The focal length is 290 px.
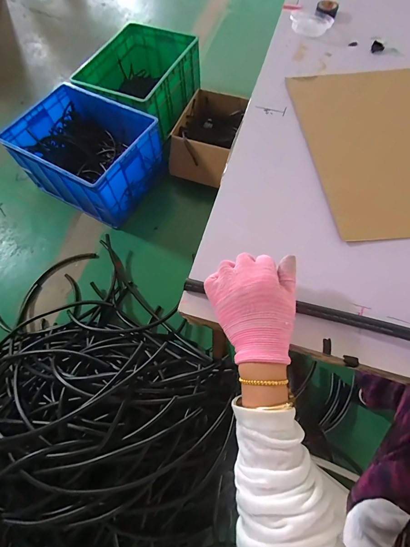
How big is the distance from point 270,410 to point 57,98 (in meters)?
1.502

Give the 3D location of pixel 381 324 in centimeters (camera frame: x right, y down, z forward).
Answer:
(20.4, 5.8, 33.0)

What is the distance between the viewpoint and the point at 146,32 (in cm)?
142.5

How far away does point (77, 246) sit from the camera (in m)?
1.197

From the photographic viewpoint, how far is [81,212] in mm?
1239

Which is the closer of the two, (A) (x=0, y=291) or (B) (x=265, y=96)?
(B) (x=265, y=96)

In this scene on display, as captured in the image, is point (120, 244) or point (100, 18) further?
point (100, 18)

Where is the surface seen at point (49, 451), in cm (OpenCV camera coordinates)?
(-36.4, 41.8, 67.2)

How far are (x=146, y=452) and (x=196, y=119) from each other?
1.272 meters

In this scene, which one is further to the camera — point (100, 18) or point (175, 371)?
point (100, 18)

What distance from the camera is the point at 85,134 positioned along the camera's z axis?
128.5cm

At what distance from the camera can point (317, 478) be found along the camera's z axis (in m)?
0.279

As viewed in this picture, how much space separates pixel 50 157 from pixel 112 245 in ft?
1.725

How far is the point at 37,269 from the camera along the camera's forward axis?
1.148 m

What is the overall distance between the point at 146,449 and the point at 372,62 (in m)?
0.967

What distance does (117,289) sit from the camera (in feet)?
3.503

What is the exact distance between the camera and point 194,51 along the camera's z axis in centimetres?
133.3

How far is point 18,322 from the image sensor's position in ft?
3.357

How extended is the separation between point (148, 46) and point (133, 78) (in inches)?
6.70

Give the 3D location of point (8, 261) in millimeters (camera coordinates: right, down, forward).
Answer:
(-791, -47, 1154)

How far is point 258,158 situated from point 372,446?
0.911 metres

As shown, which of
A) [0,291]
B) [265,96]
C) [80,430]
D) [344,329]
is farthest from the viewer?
[0,291]

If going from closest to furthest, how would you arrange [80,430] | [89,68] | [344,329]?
[344,329] → [80,430] → [89,68]
